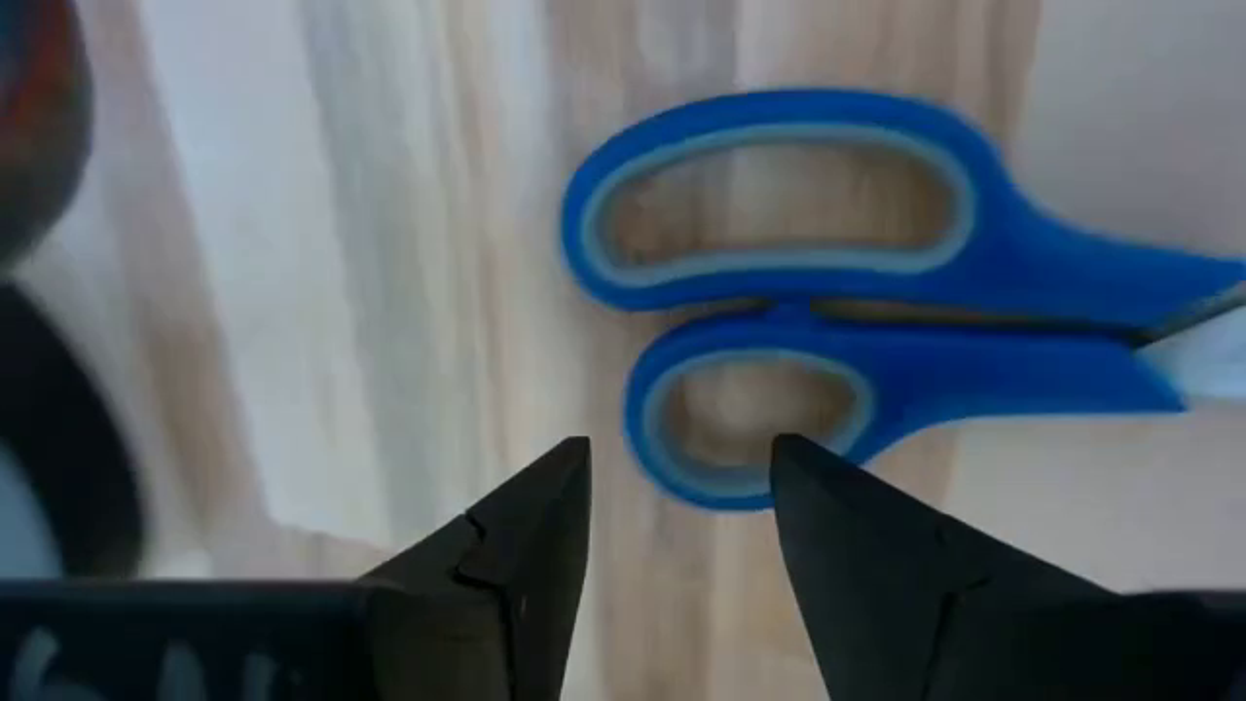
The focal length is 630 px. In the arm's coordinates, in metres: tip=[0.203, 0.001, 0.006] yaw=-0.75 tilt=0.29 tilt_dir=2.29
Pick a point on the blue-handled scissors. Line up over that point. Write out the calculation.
Blue-handled scissors: pixel (877, 293)
Where the gripper would land: (707, 417)
Error right in the picture ≈ 0.028 m
Error up in the picture ≈ 0.030 m
Picture right, in the arm's axes = (cos(yaw), sin(yaw)) = (cos(-0.75), sin(-0.75)) = (0.732, -0.682)
Picture up, in the arm's axes = (-sin(yaw), cos(yaw)) = (0.682, 0.732)
Move = error right * picture right + error up * picture up = 0.028 * (0.732, -0.682) + 0.030 * (0.682, 0.732) = (0.041, 0.003) m
New position = tip + move = (0.203, 0.001) + (0.041, 0.003) = (0.244, 0.004) m
Length of the move = sqrt(0.041^2 + 0.003^2) = 0.041 m
Already lined up (within 0.02 m)? 0.041 >= 0.02, so no
